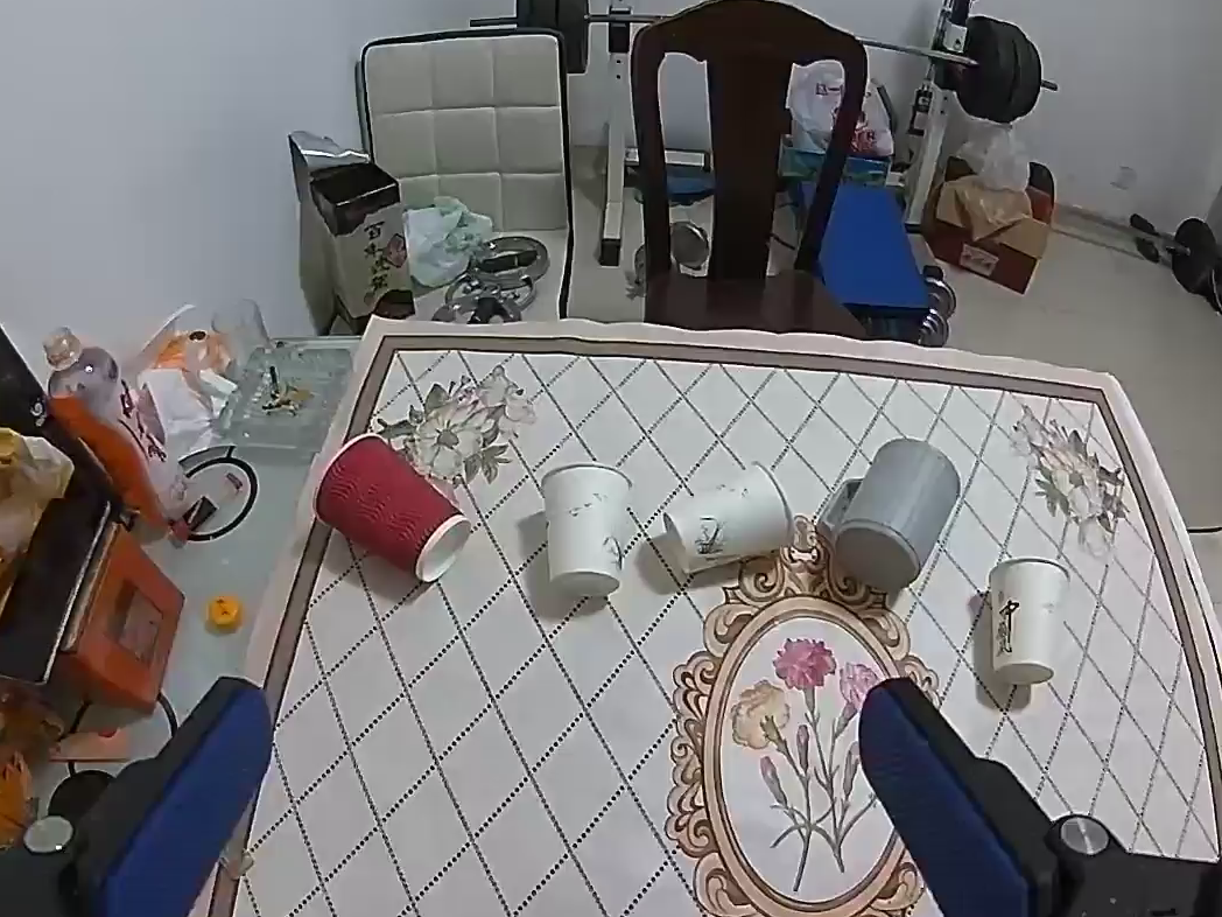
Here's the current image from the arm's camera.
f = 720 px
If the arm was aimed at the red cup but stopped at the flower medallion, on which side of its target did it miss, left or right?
Right.
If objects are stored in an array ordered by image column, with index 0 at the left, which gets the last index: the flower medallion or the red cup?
The flower medallion.
